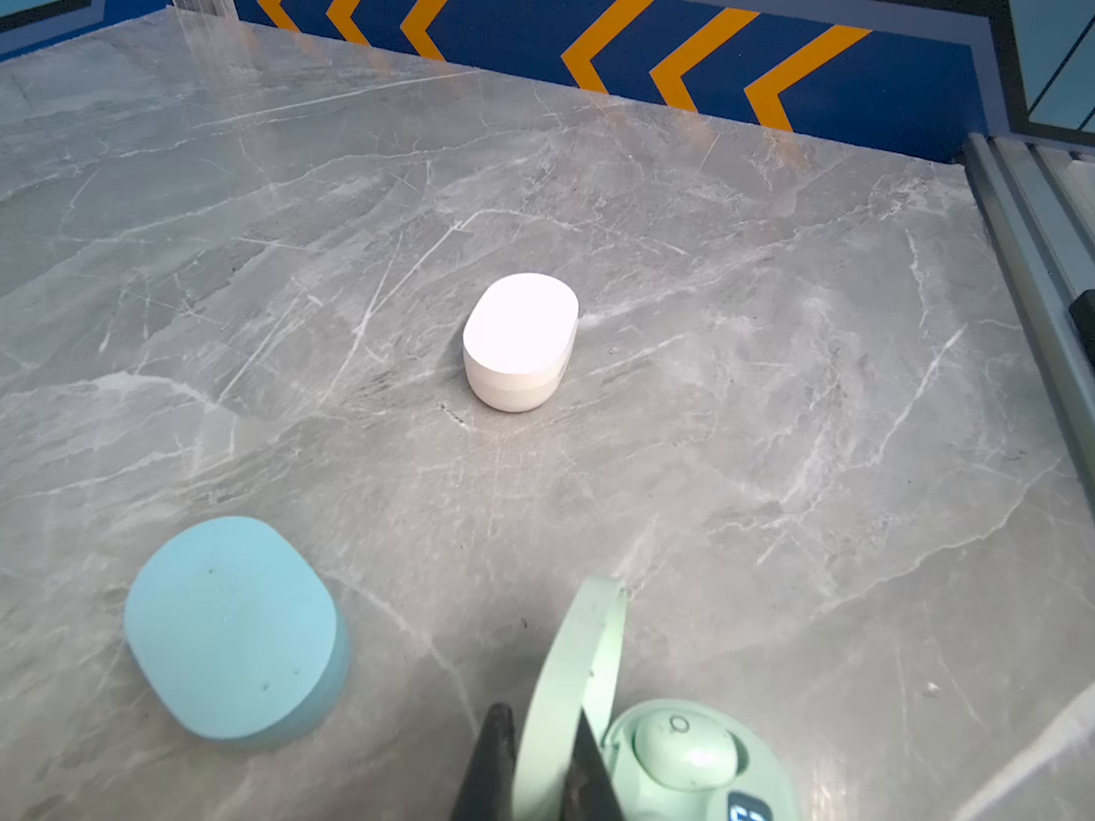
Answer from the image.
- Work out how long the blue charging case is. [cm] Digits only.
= 6.0
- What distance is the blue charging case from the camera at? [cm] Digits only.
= 12.4
